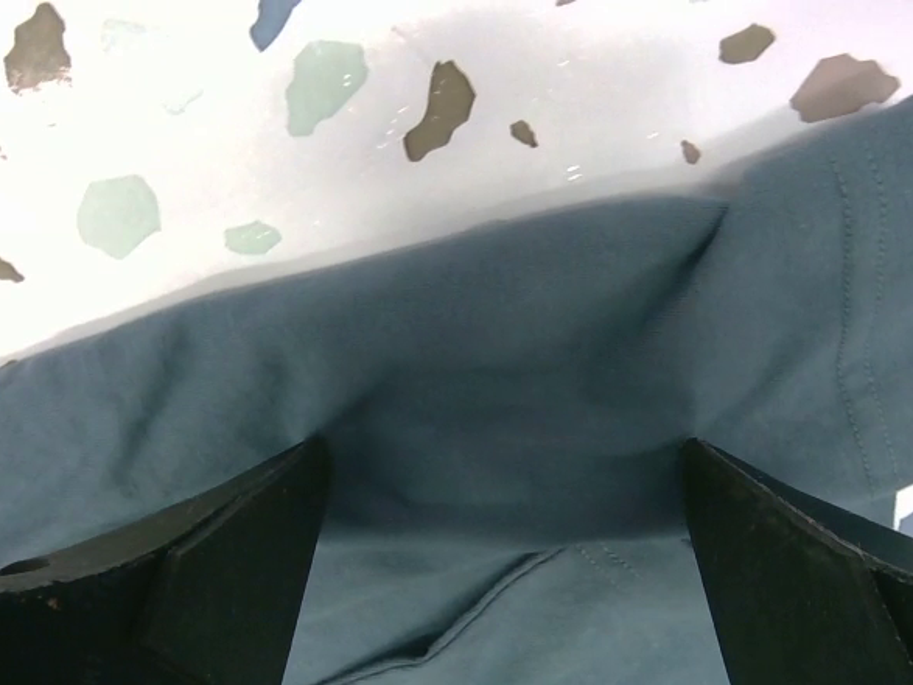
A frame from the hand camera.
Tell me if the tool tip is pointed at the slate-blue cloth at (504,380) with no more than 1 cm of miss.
No
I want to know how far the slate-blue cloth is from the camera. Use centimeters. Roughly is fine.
Roughly 14 cm
